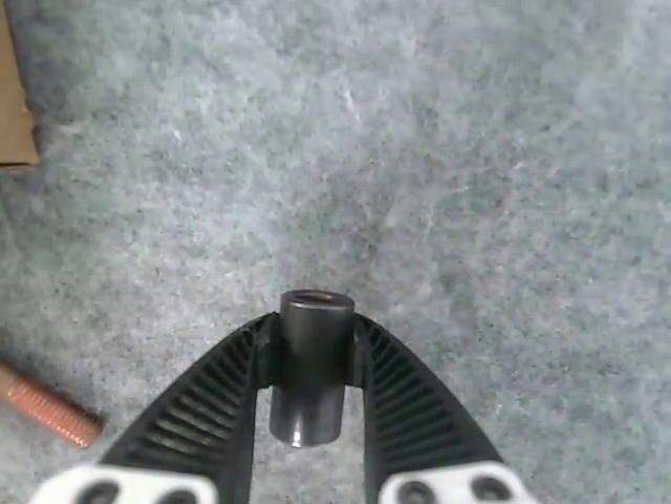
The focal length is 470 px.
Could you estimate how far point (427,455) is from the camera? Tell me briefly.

Along the camera's viewing axis, point (427,455) is 8.4 cm out.

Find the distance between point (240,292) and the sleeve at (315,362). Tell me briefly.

distance from point (240,292) to the sleeve at (315,362) is roughly 3.8 cm

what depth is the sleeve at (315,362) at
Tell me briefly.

From the lens, the sleeve at (315,362) is about 11.7 cm away.

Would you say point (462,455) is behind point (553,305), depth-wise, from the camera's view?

No.

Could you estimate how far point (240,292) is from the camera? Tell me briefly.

Point (240,292) appears at a camera distance of 14.2 cm.

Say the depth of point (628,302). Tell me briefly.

The estimated depth of point (628,302) from the camera is 14.2 cm.

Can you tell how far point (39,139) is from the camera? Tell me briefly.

In camera coordinates, point (39,139) has a depth of 13.4 cm.

